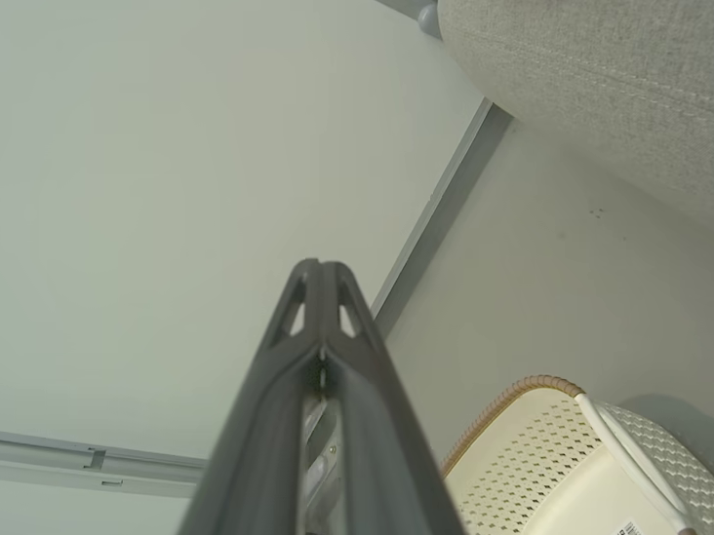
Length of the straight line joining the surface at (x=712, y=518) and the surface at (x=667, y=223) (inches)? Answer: Roughly 11.7 in.
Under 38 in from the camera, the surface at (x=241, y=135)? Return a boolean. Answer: True
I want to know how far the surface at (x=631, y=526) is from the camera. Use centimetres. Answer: Roughly 50.2 cm.
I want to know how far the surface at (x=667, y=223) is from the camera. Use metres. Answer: Roughly 0.539 m.
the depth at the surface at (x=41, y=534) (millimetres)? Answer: Roughly 727 mm.
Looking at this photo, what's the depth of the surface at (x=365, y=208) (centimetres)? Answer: Roughly 81.2 cm.
